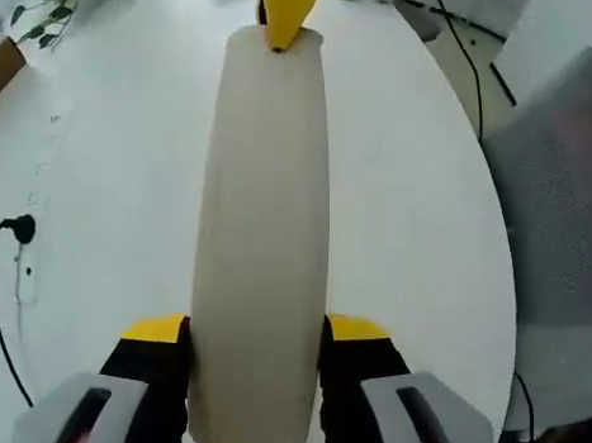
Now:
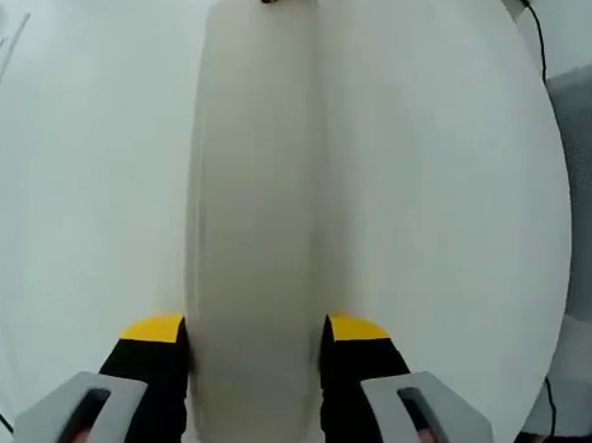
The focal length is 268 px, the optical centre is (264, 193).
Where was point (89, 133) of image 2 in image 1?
[145, 200]
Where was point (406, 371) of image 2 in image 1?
on the gripper
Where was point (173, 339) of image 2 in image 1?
on the gripper
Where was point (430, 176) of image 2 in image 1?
[350, 223]
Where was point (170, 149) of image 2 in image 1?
[197, 213]
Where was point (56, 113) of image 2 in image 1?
[118, 184]
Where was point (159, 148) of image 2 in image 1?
[190, 212]
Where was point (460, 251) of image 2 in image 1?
[377, 268]
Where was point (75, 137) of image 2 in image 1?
[134, 202]
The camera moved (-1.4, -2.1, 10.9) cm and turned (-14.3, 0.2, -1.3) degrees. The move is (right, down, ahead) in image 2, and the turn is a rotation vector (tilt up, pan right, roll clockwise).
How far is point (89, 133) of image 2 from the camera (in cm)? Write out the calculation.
In image 1: (145, 200)
Lens distortion: too large to triangulate
Depth ≈ 13.3 cm
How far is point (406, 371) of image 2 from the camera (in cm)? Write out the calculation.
In image 1: it moves with the camera, so can't triangulate
Depth ≈ 6.3 cm
